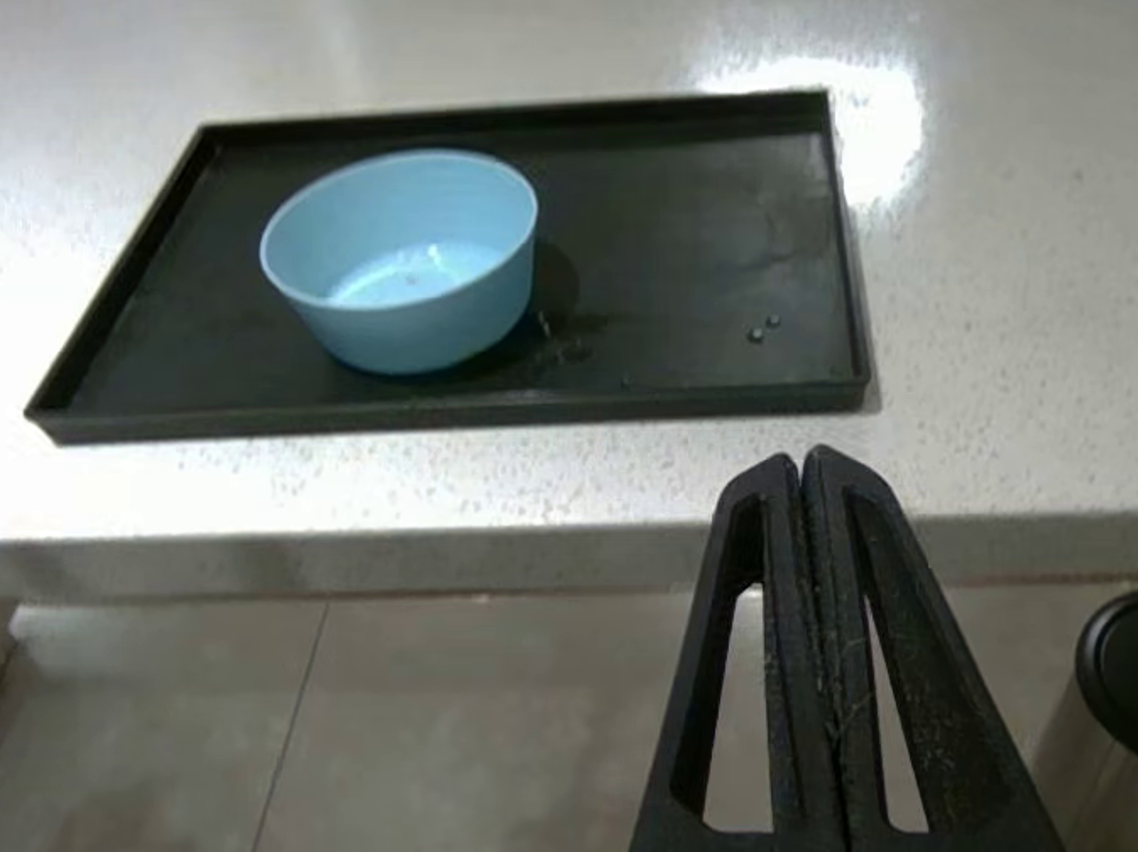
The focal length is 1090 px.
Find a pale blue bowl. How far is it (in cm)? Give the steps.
Location: (399, 237)
Endpoints: (261, 262), (531, 262)
Size in pixels = 531 − 261 = 270 px
Real size ≈ 12.2 cm
Depth = focal length × real size ÷ size in pixels = 1090 × 12.2 ÷ 270 = 49.3 cm
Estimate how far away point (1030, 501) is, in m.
0.424
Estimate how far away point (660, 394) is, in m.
0.455
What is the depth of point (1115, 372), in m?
0.470
